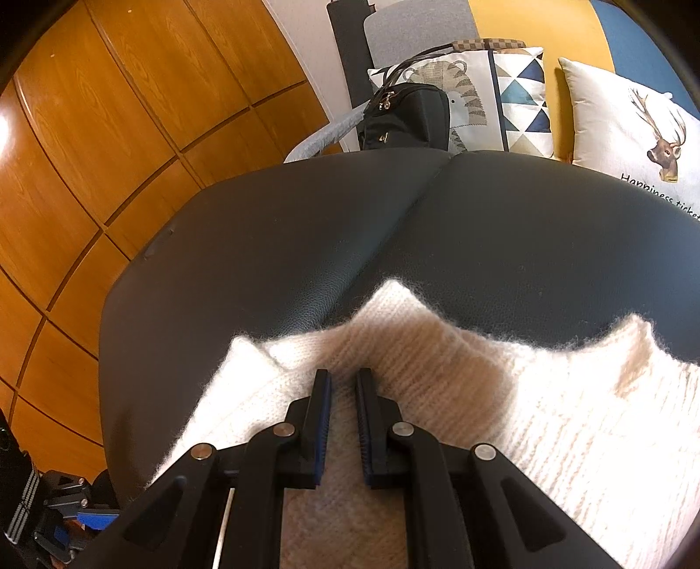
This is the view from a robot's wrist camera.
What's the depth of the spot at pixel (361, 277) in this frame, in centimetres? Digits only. 19.4
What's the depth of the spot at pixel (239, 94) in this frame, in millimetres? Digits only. 791
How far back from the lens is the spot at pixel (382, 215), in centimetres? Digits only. 23.0
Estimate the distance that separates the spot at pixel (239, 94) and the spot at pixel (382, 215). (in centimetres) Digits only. 107.9
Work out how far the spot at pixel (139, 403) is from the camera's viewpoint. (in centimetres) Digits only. 21.1
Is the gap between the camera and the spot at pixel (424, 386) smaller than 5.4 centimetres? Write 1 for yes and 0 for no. 0
